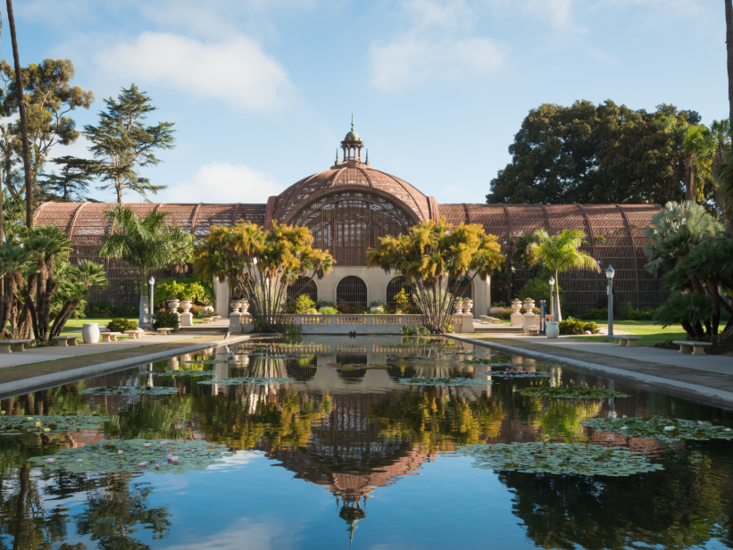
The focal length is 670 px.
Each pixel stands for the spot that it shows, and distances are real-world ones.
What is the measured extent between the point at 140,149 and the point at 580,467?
207 ft

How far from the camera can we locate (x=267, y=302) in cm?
3359

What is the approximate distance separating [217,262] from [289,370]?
1675cm

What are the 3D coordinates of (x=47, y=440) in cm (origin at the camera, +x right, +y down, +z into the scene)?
(-372, 193, 780)

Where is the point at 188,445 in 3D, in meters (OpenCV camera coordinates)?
(-2.01, 1.93, 7.57)

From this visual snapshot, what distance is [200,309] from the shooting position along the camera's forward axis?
4528cm

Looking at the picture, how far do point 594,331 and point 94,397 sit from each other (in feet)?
87.0

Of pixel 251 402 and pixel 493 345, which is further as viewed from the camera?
pixel 493 345

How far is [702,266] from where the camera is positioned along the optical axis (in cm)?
2181

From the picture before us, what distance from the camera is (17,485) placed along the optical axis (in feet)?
19.5

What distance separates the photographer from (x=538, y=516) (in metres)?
5.25

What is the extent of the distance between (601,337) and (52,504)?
1081 inches

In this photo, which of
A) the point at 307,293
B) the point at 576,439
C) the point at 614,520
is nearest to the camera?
the point at 614,520

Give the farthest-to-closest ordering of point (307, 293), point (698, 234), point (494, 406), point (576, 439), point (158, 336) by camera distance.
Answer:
point (307, 293)
point (158, 336)
point (698, 234)
point (494, 406)
point (576, 439)

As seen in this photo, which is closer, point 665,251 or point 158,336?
point 665,251

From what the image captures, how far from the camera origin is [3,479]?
615 cm

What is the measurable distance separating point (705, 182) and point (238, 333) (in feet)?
136

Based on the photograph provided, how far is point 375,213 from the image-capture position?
47482 mm

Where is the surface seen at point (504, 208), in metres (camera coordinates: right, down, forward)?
(10.98, -5.28, 53.47)

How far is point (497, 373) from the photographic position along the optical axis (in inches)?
614

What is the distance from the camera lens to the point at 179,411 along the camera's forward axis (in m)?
9.96

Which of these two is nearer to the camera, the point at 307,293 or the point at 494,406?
the point at 494,406

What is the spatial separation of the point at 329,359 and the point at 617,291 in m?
36.8
